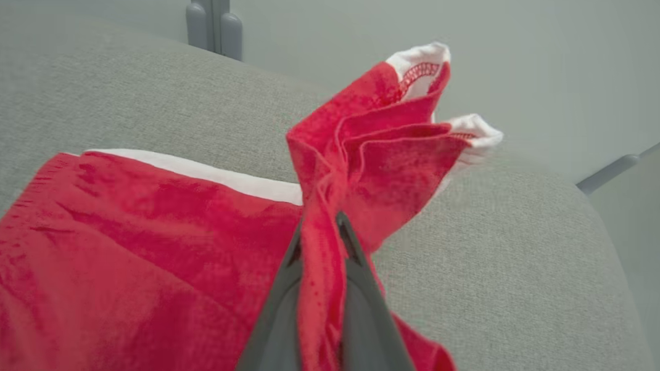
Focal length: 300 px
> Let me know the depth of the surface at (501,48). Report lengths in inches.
22.4 inches
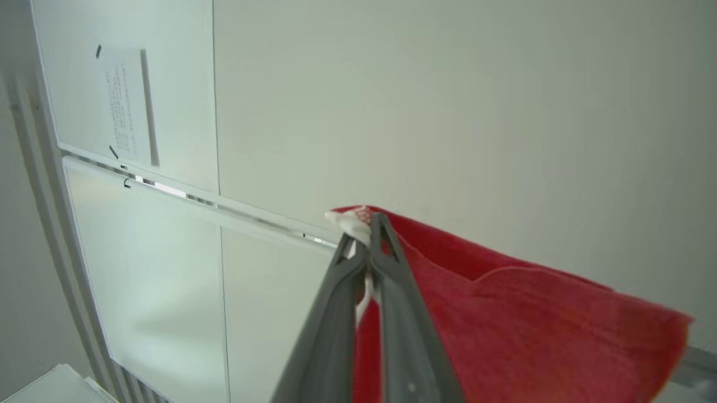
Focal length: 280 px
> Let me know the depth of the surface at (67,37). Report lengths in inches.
26.2 inches
